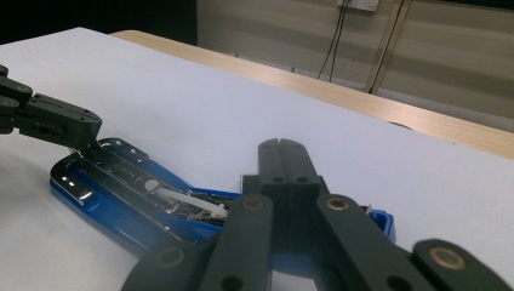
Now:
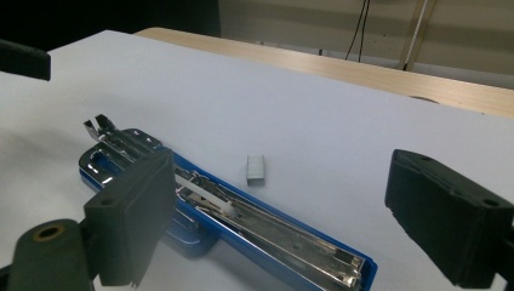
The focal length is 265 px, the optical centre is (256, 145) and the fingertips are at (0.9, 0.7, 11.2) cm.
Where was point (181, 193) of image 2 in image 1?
[177, 212]
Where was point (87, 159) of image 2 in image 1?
[62, 170]
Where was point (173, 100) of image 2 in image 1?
[158, 108]
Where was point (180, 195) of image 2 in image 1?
[176, 215]
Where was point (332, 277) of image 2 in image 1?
out of view
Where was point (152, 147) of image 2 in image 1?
[137, 161]
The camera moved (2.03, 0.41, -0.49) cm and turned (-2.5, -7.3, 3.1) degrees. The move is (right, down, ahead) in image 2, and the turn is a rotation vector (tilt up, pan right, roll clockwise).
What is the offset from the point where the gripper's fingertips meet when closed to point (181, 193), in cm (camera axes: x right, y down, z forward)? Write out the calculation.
Same point in image 1: (177, 212)
Lens distortion: small
With the camera's turn undone = (177, 212) rotated by (2.5, 7.3, -3.1) degrees = (216, 201)
Disparity in x = 216 - 181 = 35 px
Pixels from centre = 216 - 256 = -40 px
Depth = (focal length * move right - pixels from centre * move ahead) / disparity = (265 * 2.03 - (-40) * (-0.49)) / 35 = (537.95 - 19.6) / 35 = 518.35 / 35 = 14.8 cm
Right of the camera = (x - centre x) * depth / focal length = (181 - 256) * 14.8 / 265 = -4.2 cm
Down from the camera = (y - centre y) * depth / focal length = (193 - 145) * 14.8 / 265 = 2.7 cm
Offset = (right, down, depth) - fingertips = (-4.2, 2.7, 14.8) - (0.9, 0.7, 11.2) = (-5.1, 2.0, 3.6) cm
Would closing now pinch that exact spot? no
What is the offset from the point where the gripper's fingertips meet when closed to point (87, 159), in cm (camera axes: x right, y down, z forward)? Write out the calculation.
Same point in image 1: (62, 170)
Lens distortion: small
With the camera's turn undone = (62, 170) rotated by (2.5, 7.3, -3.1) degrees = (111, 166)
Disparity in x = 111 - 87 = 24 px
Pixels from centre = 111 - 256 = -145 px
Depth = (focal length * move right - pixels from centre * move ahead) / disparity = (265 * 2.03 - (-145) * (-0.49)) / 24 = (537.95 - 71.05) / 24 = 466.9 / 24 = 19.5 cm
Right of the camera: about -12.6 cm
Down from the camera: about 1.1 cm
Offset = (right, down, depth) - fingertips = (-12.6, 1.1, 19.5) - (0.9, 0.7, 11.2) = (-13.5, 0.4, 8.3) cm
Would closing now pinch that exact spot? no
